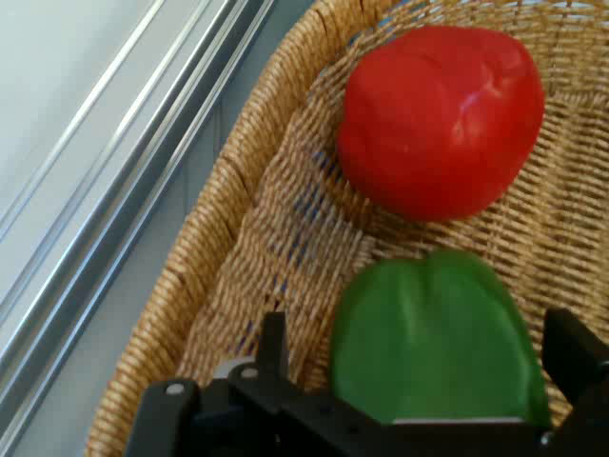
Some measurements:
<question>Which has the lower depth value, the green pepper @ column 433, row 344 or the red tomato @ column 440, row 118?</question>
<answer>green pepper</answer>
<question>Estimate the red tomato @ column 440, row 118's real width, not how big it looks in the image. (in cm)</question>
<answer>7.4</answer>
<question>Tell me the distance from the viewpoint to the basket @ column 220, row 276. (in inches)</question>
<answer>8.1</answer>
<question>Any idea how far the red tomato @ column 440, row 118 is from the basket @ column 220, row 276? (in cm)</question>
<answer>9.4</answer>
